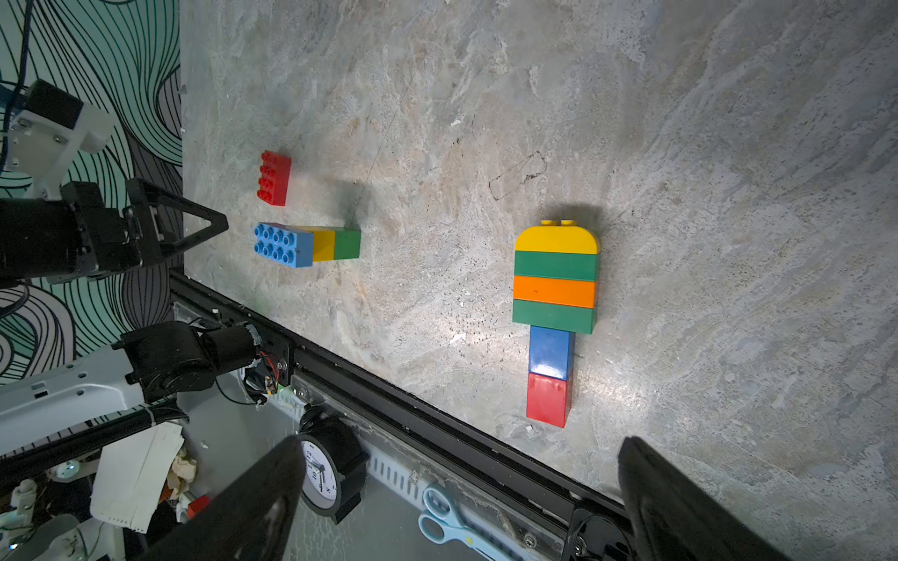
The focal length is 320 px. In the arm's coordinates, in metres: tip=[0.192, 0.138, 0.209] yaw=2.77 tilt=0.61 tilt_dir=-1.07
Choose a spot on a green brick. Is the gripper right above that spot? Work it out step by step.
Green brick: at (553, 316)
Where the gripper would land: (564, 328)
Gap right in the image ≈ -0.009 m
Gap up in the image ≈ 0.008 m
Image right, in the arm's axes = (cos(yaw), sin(yaw)) = (cos(2.77), sin(2.77)) = (-0.932, 0.363)
Image up, in the arm's axes = (-sin(yaw), cos(yaw)) = (-0.363, -0.932)
Move = gap right × image right + gap up × image up = -0.009 × (-0.932, 0.363) + 0.008 × (-0.363, -0.932) = (0.005, -0.011) m
Goal = tip + move = (0.192, 0.138) + (0.005, -0.011) = (0.197, 0.127) m
Distance to move = √(0.005² + (-0.011)²) = 0.012 m
Lined up (within 0.02 m)? 0.012 < 0.02, so yes
